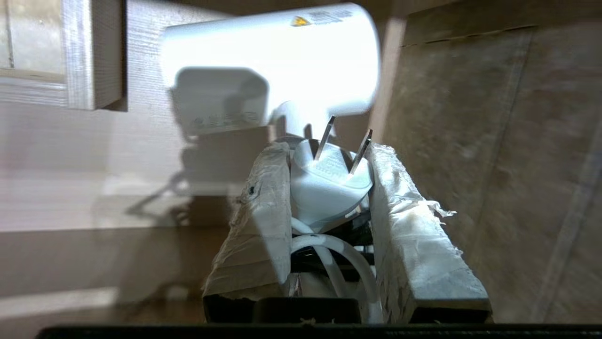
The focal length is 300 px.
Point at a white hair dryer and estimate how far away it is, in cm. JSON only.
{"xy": [257, 68], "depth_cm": 16.0}
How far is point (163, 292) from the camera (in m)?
0.30
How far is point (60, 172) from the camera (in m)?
0.34
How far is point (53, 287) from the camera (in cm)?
27.9
